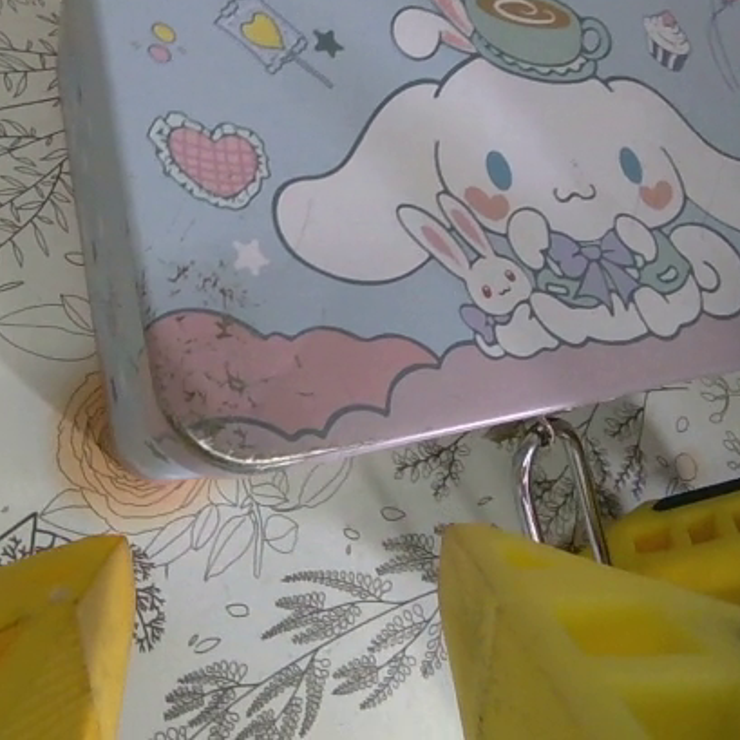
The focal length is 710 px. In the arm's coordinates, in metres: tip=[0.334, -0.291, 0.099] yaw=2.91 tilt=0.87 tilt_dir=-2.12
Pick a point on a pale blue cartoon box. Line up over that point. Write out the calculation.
Pale blue cartoon box: pixel (445, 152)
Where the gripper would land: (167, 569)
Gap right in the picture ≈ 0.033 m
Gap up in the picture ≈ 0.072 m
Picture right, in the arm's axes = (cos(yaw), sin(yaw)) = (cos(2.91), sin(2.91)) = (-0.973, 0.230)
Picture up, in the arm's axes = (-sin(yaw), cos(yaw)) = (-0.230, -0.973)
Move = gap right × picture right + gap up × picture up = 0.033 × (-0.973, 0.230) + 0.072 × (-0.230, -0.973) = (-0.049, -0.062) m
New position = tip + move = (0.334, -0.291) + (-0.049, -0.062) = (0.285, -0.353) m
Distance to move = √((-0.049)² + (-0.062)²) = 0.079 m
Lined up before moving (within 0.02 m)? 0.079 ≥ 0.02, so no
